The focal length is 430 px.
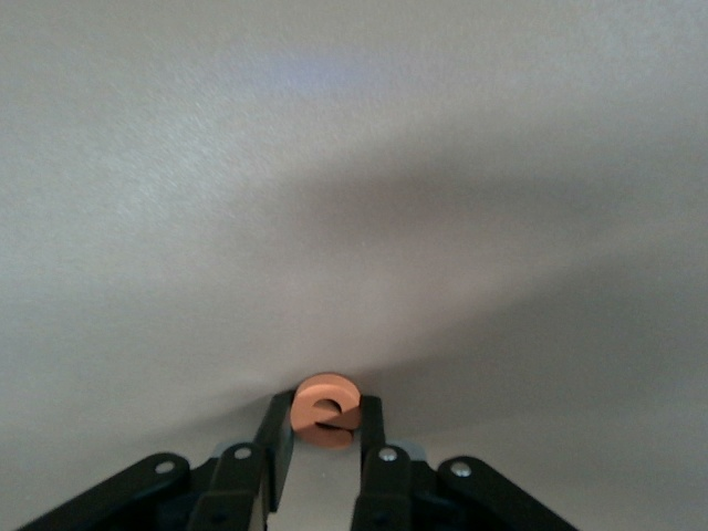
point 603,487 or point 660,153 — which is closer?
point 660,153

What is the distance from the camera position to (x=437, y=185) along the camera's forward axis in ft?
0.471

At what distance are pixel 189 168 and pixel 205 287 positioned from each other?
42mm

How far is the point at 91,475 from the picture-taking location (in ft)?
0.561

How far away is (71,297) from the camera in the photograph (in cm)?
15.6

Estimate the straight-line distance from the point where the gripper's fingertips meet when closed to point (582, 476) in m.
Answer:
0.100

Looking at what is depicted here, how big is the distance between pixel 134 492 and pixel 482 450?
0.120 m

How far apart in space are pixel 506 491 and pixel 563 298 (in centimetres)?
7.5

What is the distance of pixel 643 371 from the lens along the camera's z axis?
0.507 feet

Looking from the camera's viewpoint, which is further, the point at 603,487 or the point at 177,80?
the point at 603,487

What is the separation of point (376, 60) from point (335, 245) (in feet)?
0.202

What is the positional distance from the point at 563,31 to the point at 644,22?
0.025m

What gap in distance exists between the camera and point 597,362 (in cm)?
15.4

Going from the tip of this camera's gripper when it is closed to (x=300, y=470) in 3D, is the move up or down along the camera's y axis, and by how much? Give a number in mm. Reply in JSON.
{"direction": "down", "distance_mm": 20}

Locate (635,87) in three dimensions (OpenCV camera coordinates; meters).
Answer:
(0.089, -0.057, 0.136)

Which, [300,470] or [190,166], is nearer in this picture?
[190,166]

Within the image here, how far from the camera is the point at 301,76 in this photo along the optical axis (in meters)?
0.138

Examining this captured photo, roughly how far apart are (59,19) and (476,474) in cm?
18.5

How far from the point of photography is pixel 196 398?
0.162 meters

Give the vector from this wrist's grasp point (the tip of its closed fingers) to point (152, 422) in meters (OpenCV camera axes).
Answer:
(-0.069, 0.000, 0.001)

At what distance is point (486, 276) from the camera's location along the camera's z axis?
0.149m

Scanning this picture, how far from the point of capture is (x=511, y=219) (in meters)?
0.145

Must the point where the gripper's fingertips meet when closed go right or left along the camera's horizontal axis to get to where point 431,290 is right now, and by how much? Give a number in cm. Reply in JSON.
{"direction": "right", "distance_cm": 3.7}

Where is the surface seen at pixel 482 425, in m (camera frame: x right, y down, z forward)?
(0.048, 0.060, 0.161)

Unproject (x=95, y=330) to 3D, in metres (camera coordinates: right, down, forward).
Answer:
(-0.097, 0.023, 0.158)
